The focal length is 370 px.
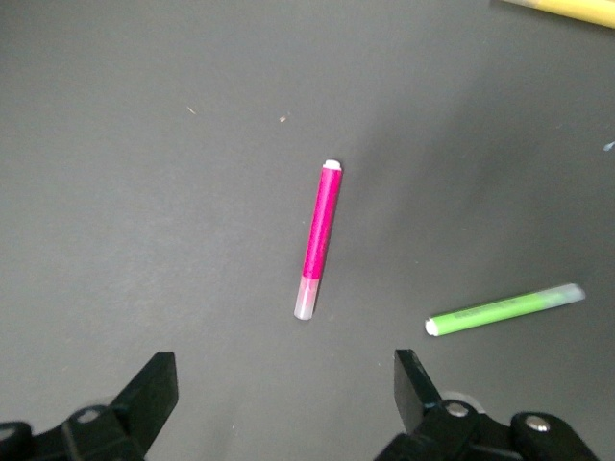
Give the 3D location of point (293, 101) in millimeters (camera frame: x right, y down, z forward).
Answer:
(-14, -109, 303)

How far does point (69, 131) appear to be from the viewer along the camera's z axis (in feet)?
0.995

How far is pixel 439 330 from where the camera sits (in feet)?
1.044

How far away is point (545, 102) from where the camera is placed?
1.002 ft

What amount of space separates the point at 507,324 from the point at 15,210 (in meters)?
0.437

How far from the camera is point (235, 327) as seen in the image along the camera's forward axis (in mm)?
327

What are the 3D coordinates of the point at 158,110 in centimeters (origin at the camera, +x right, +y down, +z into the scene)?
(-12.4, -10.1, 30.2)

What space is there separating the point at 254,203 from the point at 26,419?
0.942 feet

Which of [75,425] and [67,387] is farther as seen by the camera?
[67,387]

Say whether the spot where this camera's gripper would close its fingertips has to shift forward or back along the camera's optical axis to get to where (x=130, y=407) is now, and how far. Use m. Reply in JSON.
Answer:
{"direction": "back", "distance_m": 0.050}

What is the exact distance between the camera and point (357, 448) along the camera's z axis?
0.344m

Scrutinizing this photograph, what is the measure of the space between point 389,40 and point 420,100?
0.053 meters

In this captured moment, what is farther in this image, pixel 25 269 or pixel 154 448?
pixel 154 448

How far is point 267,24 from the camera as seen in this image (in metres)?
0.294

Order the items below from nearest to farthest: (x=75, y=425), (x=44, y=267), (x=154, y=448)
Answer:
(x=75, y=425), (x=44, y=267), (x=154, y=448)

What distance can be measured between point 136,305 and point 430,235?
26.1 centimetres

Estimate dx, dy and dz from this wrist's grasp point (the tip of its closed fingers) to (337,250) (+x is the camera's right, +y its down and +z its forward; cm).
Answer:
(3.4, -4.9, 15.5)

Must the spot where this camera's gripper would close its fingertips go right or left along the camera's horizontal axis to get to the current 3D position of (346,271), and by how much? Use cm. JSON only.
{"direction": "right", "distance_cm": 4.1}

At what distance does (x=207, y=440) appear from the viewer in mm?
341

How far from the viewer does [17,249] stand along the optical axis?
315 mm

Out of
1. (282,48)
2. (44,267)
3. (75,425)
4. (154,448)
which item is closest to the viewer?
(75,425)

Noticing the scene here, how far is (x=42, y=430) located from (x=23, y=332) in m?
0.094

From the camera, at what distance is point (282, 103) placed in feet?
0.993

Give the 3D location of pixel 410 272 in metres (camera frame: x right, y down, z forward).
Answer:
(0.087, 0.033, 0.323)

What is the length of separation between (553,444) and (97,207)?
0.334 m

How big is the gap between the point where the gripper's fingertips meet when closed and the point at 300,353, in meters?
0.173
